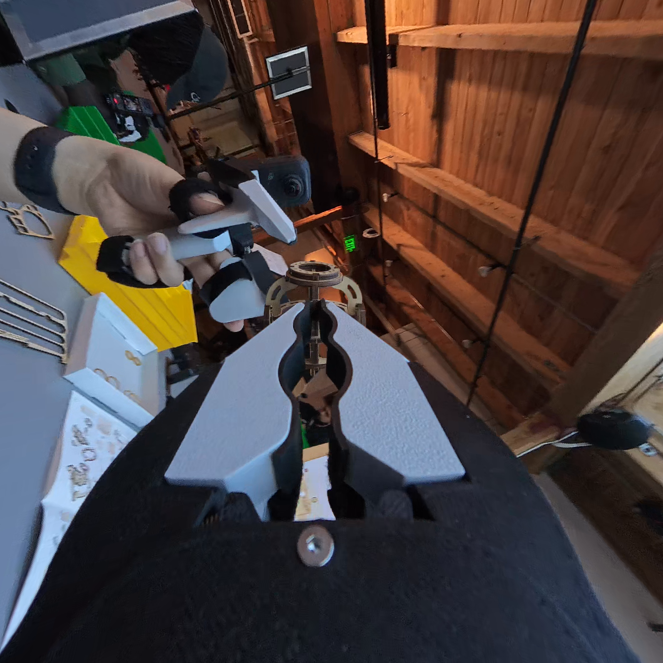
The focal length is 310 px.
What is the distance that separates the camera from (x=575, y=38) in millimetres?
1799

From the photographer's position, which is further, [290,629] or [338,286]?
[338,286]

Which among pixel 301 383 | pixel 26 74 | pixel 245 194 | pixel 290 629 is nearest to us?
pixel 290 629

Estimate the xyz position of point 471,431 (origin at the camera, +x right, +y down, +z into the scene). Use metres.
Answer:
(0.033, 0.024, 0.076)

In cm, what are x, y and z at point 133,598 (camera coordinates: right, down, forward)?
(-2.9, 3.8, 4.4)

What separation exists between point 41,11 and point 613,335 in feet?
9.02

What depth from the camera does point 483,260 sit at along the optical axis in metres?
3.67

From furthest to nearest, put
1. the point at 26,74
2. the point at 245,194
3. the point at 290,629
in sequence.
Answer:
the point at 26,74, the point at 245,194, the point at 290,629

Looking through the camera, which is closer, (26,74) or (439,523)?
(439,523)

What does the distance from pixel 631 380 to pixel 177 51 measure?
3.23m

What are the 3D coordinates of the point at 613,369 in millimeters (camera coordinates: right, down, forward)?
(1826, 247, 2096)

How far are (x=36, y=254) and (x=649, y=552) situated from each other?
4919 millimetres

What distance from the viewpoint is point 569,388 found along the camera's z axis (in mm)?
2504

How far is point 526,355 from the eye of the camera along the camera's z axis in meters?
3.29

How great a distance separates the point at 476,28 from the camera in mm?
2444

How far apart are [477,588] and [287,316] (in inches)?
3.60

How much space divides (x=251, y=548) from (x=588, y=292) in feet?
11.12

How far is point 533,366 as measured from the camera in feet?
10.51

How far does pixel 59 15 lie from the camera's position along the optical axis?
0.51 metres

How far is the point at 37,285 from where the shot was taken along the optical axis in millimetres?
434

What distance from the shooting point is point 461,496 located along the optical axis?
0.06m

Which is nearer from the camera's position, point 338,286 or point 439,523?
point 439,523

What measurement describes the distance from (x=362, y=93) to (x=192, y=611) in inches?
231.70
